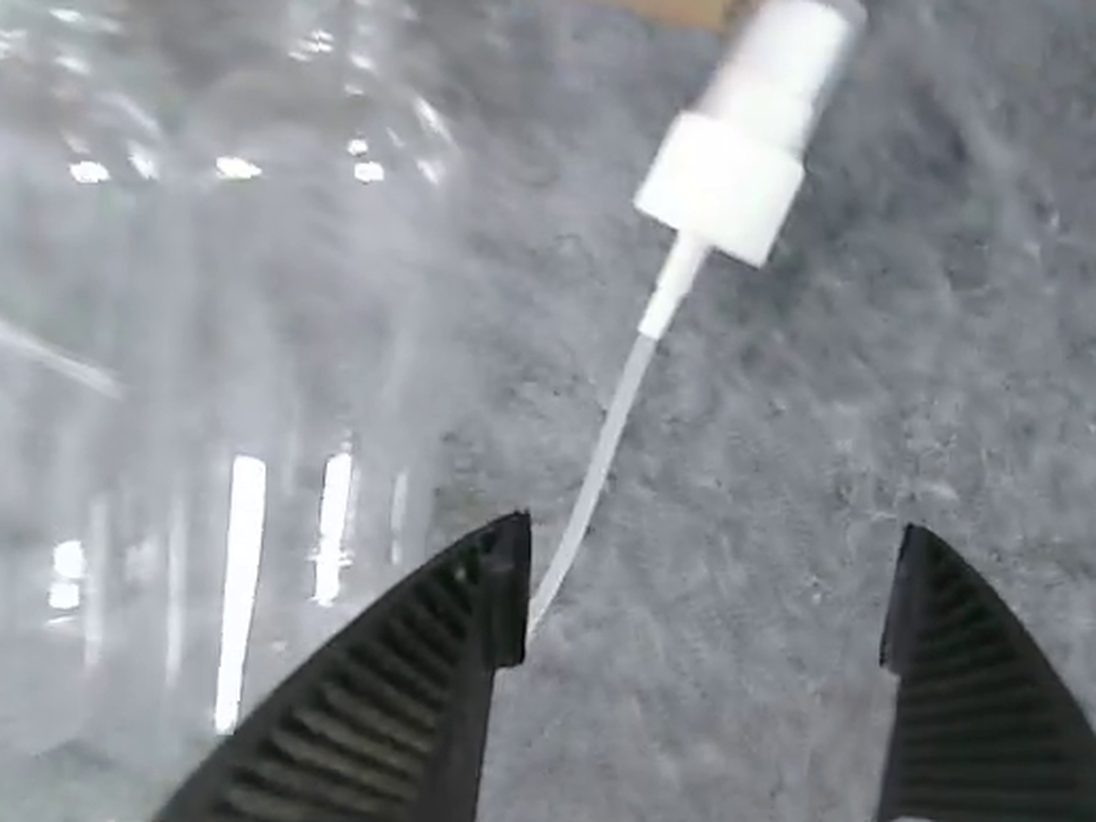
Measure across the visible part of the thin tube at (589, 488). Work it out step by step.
True size ≈ 6.1 cm
Endpoints: (530, 639), (649, 339)
Apparent size = √((649 − 530)² + (639 − 339)²) = 323 px
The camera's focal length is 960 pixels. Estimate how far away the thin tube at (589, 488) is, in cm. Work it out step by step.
Depth = focal length × true size / apparent size = 960 × 6.1 / 323 = 18.1 cm
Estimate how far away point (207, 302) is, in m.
0.167
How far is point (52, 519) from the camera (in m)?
0.174
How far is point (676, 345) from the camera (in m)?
0.166
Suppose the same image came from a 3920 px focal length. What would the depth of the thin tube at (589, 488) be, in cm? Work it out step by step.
Depth = focal length × true size / apparent size = 3920 × 6.1 / 323 = 74.0 cm
